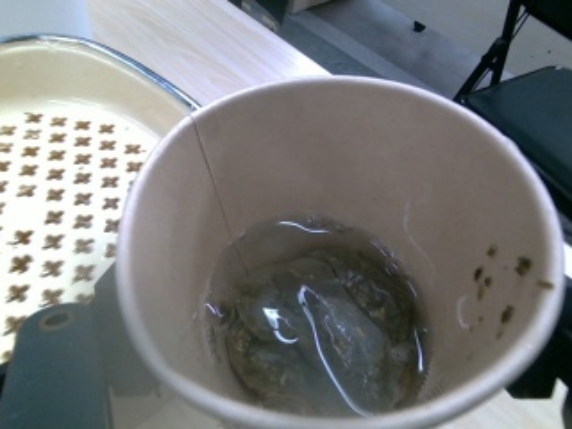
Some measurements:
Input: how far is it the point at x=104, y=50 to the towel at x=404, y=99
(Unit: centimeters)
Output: can't see any towel
Input: More than 3 cm between the camera and the point at x=553, y=356? (yes/no)
Output: yes
Input: Point to the cup, then give the depth in centimeters.
Output: x=349, y=179, 12.4 cm
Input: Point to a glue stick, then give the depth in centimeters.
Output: not in this picture
